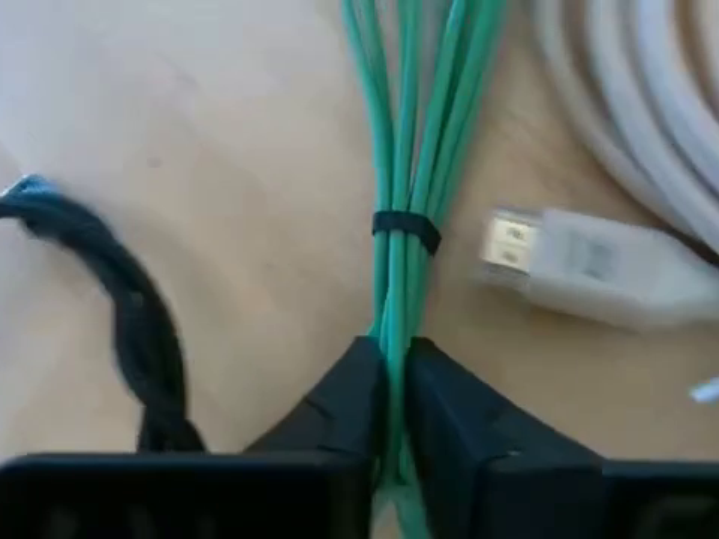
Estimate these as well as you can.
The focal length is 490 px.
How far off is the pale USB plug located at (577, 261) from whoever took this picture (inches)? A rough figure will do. Roughly 3 inches
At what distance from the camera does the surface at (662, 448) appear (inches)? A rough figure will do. Roughly 4 inches
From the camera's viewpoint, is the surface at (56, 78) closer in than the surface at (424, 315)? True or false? False
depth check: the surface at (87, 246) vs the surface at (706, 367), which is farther The surface at (87, 246)
